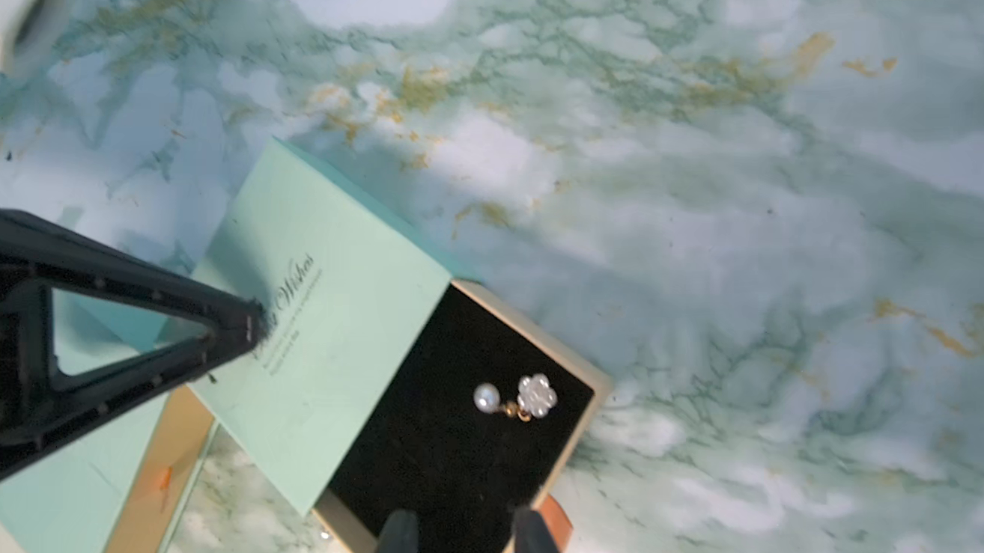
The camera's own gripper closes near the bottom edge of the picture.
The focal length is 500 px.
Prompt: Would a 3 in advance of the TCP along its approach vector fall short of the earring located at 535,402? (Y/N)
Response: N.

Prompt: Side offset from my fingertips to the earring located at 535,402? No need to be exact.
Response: Right: 1 in.

